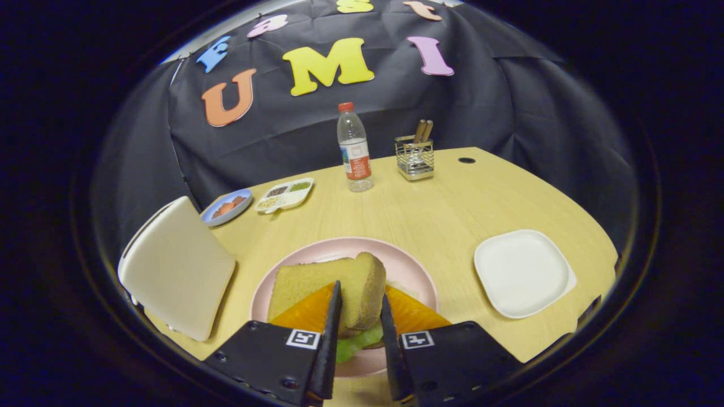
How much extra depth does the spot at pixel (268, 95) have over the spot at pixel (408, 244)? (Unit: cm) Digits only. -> 28.7
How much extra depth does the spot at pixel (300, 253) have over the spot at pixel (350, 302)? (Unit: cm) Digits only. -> 12.3
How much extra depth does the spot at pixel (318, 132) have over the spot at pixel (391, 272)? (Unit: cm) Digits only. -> 47.8
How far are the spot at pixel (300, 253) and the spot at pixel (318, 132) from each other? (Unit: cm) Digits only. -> 62.8
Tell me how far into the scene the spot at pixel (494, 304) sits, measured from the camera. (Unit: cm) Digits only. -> 12.7
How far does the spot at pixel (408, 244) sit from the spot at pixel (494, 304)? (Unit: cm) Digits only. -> 16.2
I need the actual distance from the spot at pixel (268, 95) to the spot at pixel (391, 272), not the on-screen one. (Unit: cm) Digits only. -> 85.9
